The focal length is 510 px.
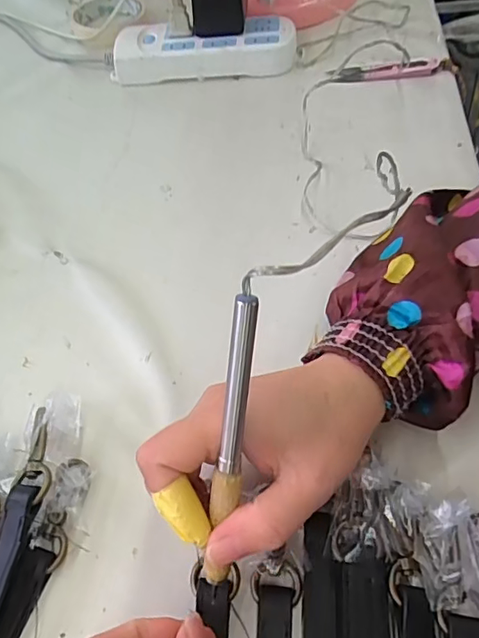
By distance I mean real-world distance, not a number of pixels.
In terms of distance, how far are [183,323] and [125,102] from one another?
305 mm

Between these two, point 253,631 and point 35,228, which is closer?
point 253,631

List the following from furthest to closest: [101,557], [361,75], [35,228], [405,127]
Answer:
[361,75] → [405,127] → [35,228] → [101,557]

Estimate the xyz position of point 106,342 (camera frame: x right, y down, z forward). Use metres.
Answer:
(-0.088, 0.016, 0.336)

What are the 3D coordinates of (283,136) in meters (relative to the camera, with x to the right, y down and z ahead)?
(0.039, -0.165, 0.472)

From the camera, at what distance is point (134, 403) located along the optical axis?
0.31 meters

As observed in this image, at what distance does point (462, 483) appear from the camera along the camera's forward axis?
0.856ft

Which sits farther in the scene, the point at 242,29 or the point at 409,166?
the point at 242,29

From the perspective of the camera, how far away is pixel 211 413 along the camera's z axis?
210 millimetres

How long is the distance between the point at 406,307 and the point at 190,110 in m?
0.36

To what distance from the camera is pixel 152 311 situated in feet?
1.15

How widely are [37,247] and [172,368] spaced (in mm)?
162

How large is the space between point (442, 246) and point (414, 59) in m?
0.32

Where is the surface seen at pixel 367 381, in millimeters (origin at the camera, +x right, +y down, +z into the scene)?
(59, 29, 241)

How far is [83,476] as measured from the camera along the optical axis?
270 millimetres

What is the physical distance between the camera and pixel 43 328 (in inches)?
13.67

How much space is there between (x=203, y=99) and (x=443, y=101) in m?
0.23

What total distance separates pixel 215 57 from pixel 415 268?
1.222ft

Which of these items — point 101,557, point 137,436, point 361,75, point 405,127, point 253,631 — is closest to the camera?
point 253,631

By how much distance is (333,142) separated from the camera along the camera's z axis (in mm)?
449

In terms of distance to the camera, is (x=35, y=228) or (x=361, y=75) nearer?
(x=35, y=228)

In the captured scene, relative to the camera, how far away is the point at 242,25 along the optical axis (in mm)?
534

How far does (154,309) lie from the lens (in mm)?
352
